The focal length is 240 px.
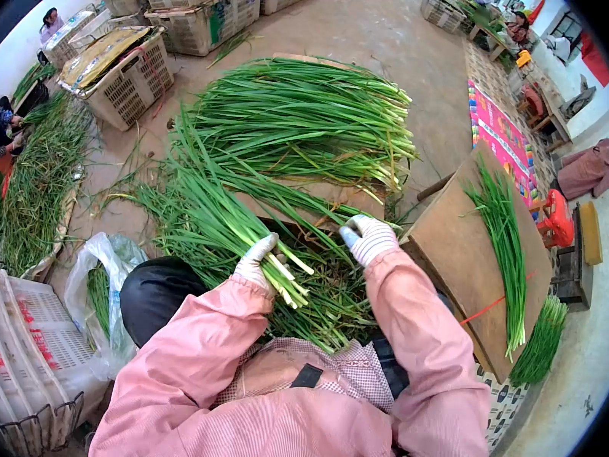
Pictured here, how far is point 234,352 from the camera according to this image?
0.284m

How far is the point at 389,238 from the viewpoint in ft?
1.207

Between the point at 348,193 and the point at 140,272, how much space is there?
1.412 feet

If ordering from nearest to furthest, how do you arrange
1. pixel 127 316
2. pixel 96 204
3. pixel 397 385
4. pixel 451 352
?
pixel 451 352 < pixel 127 316 < pixel 397 385 < pixel 96 204

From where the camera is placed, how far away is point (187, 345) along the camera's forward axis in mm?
252

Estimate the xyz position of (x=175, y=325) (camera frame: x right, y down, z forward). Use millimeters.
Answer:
(-179, 137, 272)

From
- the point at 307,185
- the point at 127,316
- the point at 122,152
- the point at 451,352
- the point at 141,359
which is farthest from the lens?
the point at 122,152

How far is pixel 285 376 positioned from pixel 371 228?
0.909ft

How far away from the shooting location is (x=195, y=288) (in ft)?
1.271

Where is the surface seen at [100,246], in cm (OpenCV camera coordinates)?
(-69.2, 6.1, 56.9)

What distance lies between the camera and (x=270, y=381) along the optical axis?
0.311 m

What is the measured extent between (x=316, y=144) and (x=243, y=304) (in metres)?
0.325

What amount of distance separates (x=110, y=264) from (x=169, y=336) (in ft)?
1.681

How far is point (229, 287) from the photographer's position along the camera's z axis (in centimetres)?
32.3

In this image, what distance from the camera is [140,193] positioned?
0.770m

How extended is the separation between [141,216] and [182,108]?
518 mm

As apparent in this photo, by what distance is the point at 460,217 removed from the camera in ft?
1.500

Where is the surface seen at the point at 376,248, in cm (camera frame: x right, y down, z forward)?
(11.7, 3.3, 36.8)

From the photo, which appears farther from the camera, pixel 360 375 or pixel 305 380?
pixel 360 375

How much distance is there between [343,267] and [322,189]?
0.681 ft

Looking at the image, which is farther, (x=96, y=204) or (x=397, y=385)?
(x=96, y=204)

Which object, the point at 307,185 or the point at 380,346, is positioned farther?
the point at 307,185

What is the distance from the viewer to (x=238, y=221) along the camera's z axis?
1.273 ft
